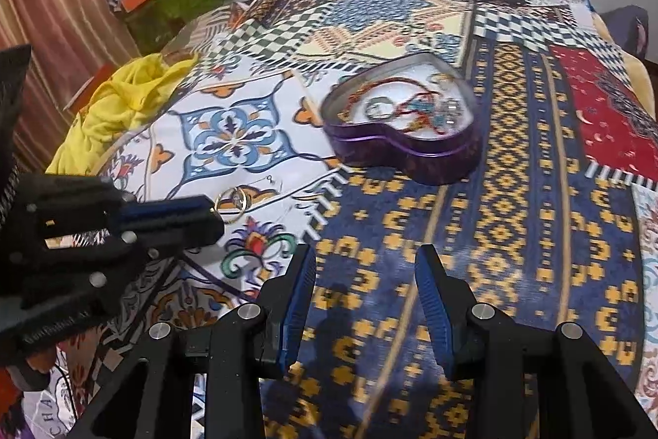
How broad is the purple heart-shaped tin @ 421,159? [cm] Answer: about 9.4 centimetres
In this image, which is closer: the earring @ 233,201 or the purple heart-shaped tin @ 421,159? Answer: the purple heart-shaped tin
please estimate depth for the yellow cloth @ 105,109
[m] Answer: about 0.469 metres
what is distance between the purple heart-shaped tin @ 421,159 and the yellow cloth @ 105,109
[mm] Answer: about 670 millimetres
